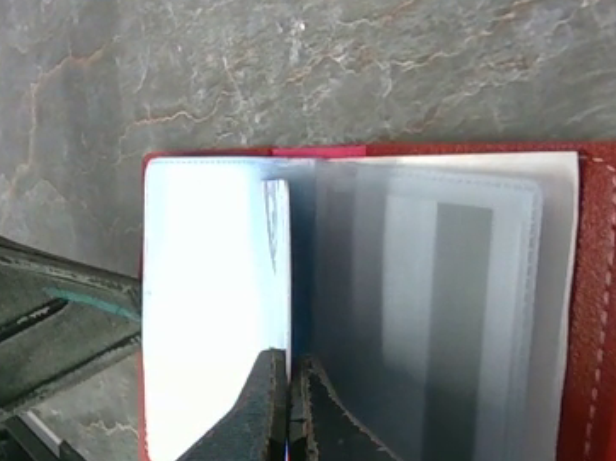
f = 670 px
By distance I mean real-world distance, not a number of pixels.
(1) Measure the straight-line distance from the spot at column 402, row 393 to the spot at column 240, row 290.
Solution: 5.7 centimeters.
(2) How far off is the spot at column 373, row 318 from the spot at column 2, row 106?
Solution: 27.7 centimeters.
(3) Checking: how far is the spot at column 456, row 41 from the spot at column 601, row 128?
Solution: 3.5 centimeters.
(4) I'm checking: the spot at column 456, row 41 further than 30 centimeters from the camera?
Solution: No.
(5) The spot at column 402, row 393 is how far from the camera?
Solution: 13.7 centimeters.
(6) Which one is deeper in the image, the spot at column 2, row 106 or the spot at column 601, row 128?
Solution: The spot at column 2, row 106.
